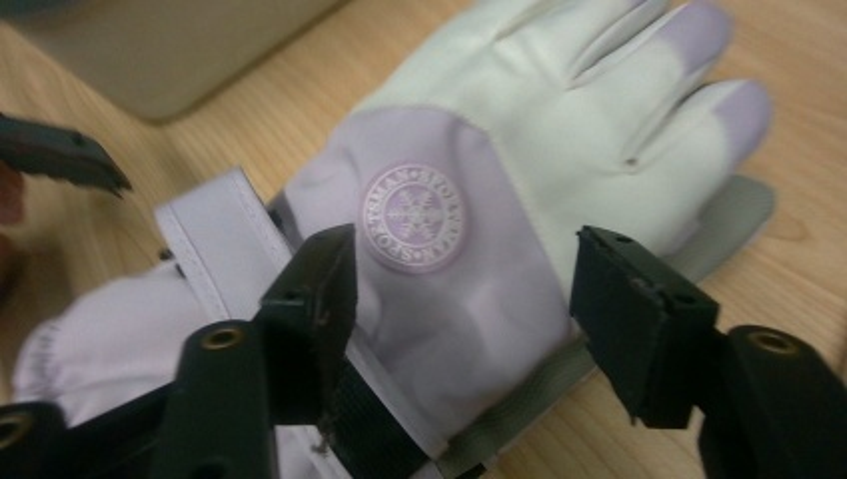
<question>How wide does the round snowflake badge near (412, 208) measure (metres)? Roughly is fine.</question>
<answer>0.03 m.</answer>
